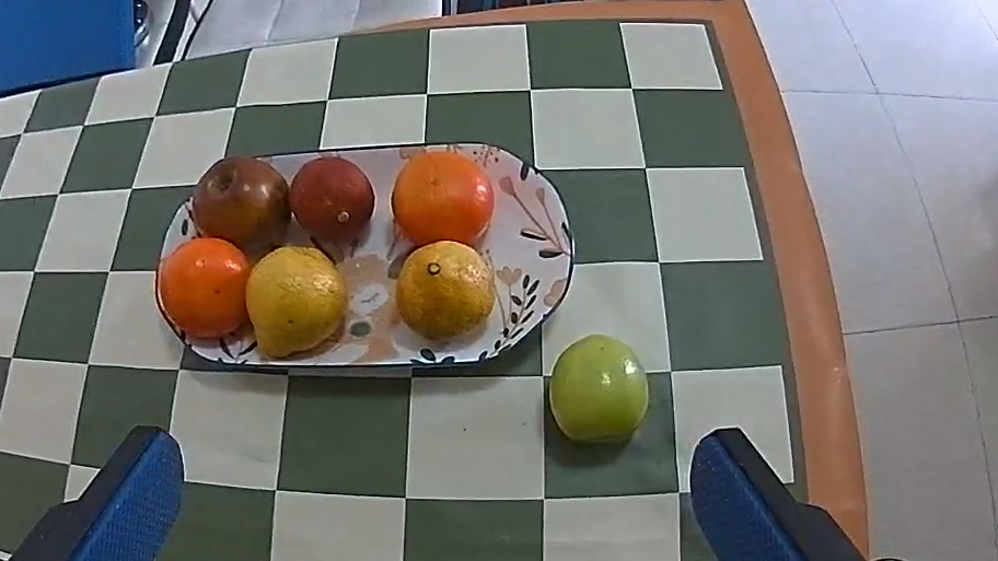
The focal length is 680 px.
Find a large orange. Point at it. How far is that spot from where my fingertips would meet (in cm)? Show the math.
Where the fingertips would meet: pixel (438, 433), depth ≈ 12.9 cm
Large orange: pixel (441, 198), depth ≈ 39.9 cm
Ahead = object depth - fingertip depth = 39.9 - 12.9 = 27.0 cm
Right of the fingertips ≈ 0.4 cm
Down from the fingertips ≈ -6.5 cm
Total distance = √(ahead² + right² + down²) = √(27.0² + 0.4² + (-6.5)²) = 27.8 cm
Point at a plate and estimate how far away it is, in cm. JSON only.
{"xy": [526, 242], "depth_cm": 42.7}
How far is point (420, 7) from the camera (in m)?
0.98
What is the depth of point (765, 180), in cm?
43.9
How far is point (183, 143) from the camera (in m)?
0.52
